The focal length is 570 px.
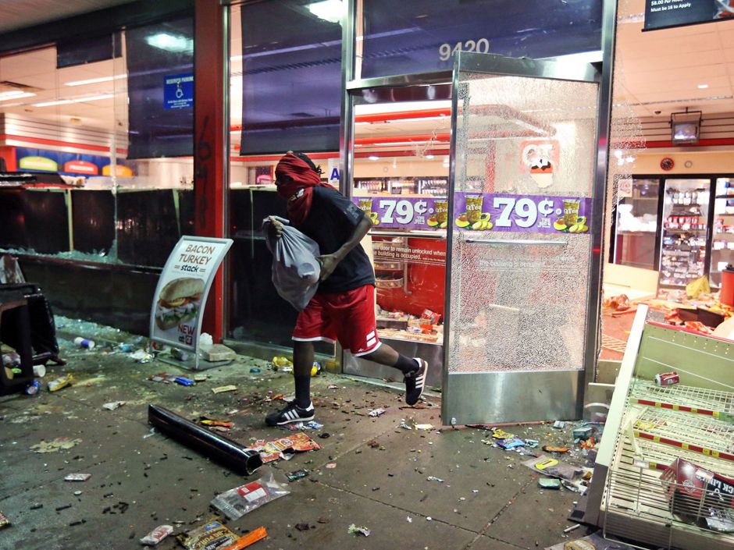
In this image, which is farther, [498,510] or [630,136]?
[630,136]

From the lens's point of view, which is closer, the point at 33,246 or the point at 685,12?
the point at 685,12

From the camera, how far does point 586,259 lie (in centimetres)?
386

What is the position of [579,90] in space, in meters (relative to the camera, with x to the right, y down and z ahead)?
(1.42, -1.23, 3.77)

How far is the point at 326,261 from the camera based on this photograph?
356cm

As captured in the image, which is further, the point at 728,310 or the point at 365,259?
the point at 728,310

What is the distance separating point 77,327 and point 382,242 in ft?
13.6

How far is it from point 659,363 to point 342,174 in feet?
9.08

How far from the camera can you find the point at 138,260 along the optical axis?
637 cm

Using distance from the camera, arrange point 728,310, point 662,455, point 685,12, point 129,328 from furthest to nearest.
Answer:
point 728,310
point 129,328
point 685,12
point 662,455

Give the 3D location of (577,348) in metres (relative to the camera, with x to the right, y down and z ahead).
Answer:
(1.46, 0.51, 3.92)

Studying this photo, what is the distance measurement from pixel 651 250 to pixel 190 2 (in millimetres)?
10587

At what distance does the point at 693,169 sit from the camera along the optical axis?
37.6 ft

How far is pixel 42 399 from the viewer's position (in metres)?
4.25

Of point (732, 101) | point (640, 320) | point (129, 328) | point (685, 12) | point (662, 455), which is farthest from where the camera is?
point (732, 101)

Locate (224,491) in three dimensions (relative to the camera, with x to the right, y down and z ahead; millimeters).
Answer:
(-721, 1098, 2857)

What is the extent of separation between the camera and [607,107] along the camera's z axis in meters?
3.76

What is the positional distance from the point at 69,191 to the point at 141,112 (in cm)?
175

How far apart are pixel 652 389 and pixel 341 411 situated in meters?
2.02

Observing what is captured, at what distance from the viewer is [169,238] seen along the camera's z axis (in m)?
6.06

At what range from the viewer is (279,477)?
302cm

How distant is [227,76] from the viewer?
553cm

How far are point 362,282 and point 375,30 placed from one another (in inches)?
90.7
